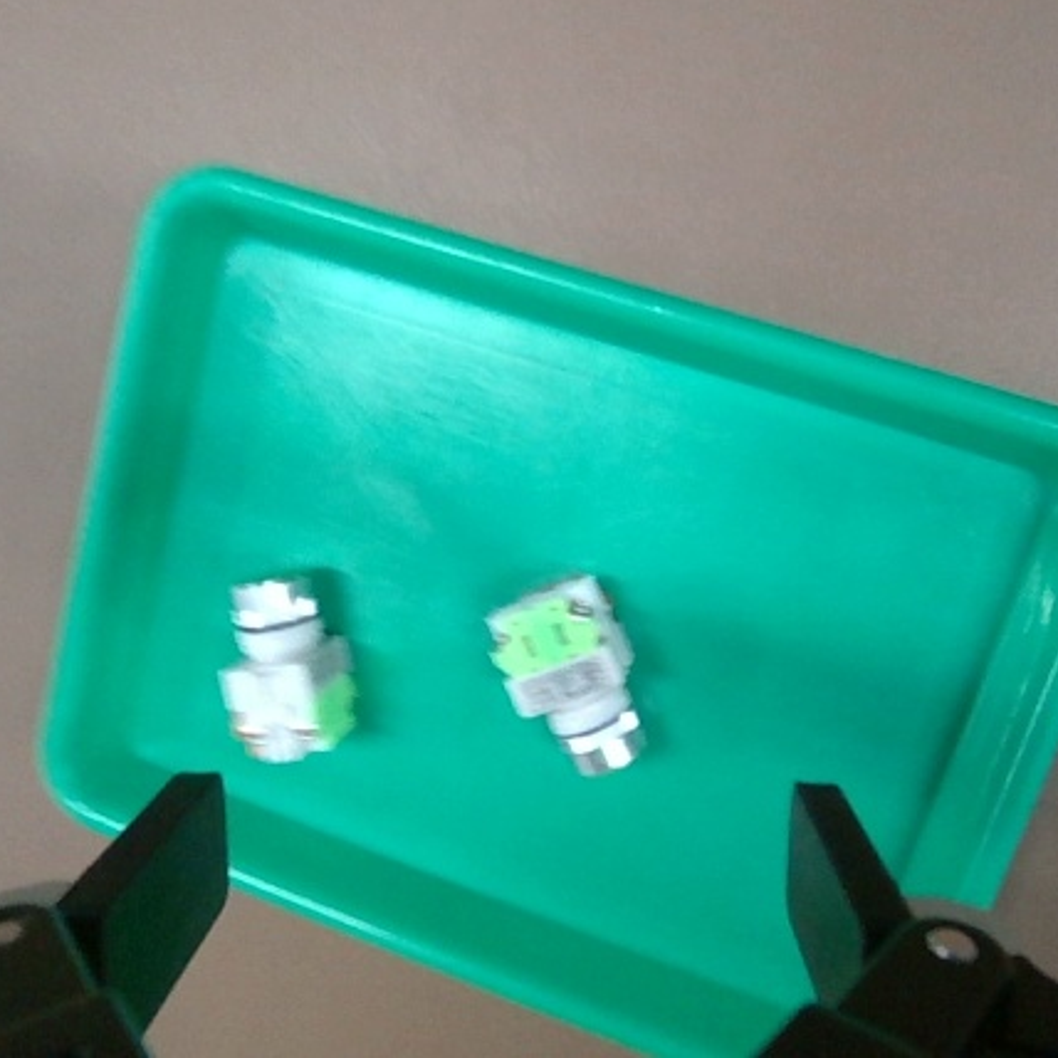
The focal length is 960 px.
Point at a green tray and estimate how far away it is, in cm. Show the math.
Location: (861, 540)
Edge pixels: (85, 510), (1042, 785)
Size in pixels = sqrt((1042 - 85)^2 + (785 - 510)^2) = 996 px
Physical size: about 33.6 cm
Depth = focal length * physical size / size in pixels = 960 * 33.6 / 996 = 32.4 cm
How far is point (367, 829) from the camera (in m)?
0.370
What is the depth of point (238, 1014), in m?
0.392
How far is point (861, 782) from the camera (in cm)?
33.1
